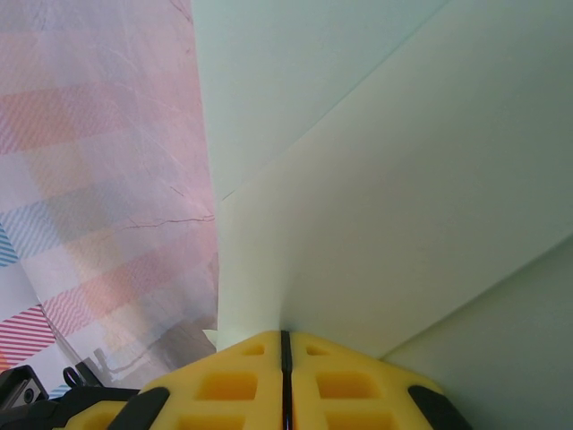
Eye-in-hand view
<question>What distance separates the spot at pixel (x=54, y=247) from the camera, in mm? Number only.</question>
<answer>292</answer>
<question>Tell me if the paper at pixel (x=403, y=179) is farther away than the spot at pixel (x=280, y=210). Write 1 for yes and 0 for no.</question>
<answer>0</answer>
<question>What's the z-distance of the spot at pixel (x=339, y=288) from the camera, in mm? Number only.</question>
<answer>73</answer>
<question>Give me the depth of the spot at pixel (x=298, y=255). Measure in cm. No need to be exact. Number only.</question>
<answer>8</answer>
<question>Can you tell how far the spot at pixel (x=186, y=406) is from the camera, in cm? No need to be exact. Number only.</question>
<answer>6</answer>
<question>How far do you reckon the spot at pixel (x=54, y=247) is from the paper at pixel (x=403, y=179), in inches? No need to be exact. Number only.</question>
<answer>13</answer>
